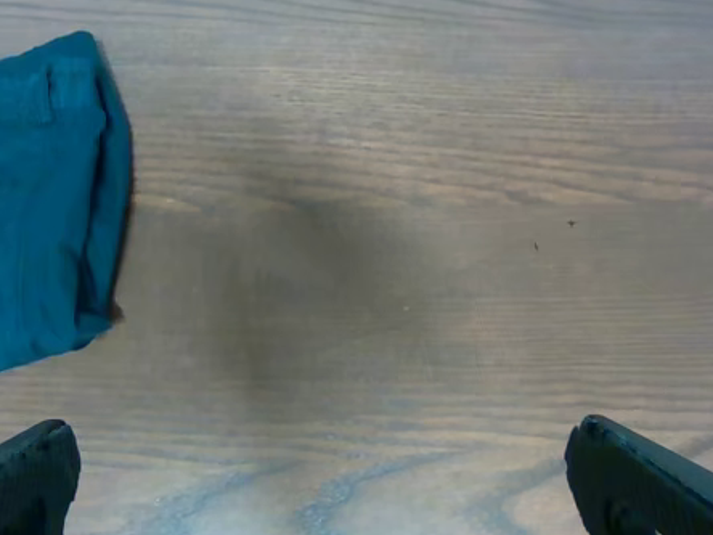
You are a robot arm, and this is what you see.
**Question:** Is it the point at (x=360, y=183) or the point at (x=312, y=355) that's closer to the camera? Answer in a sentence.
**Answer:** Between the point at (x=312, y=355) and the point at (x=360, y=183), the nearer to the camera turns out to be the point at (x=312, y=355).

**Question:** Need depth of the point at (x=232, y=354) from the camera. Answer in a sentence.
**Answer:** From where the picture was taken, the point at (x=232, y=354) is about 34.9 cm away.

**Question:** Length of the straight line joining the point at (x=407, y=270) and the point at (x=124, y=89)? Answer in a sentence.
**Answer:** Going straight from the point at (x=407, y=270) to the point at (x=124, y=89) covers 27.6 cm.

